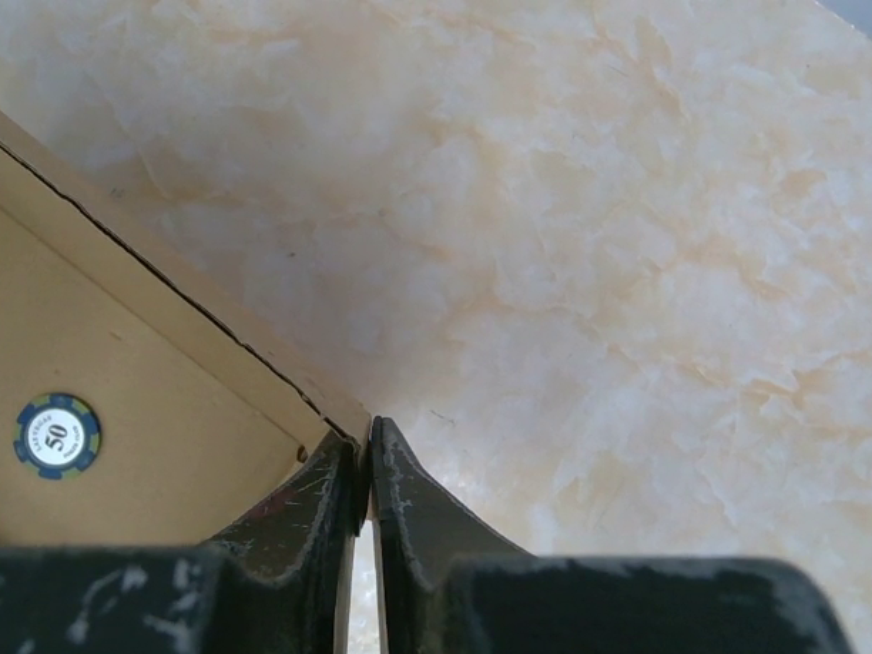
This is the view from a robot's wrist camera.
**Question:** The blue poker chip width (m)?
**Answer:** 0.040 m

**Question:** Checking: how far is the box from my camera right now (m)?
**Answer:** 0.283 m

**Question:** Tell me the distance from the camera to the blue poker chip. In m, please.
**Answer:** 0.286 m

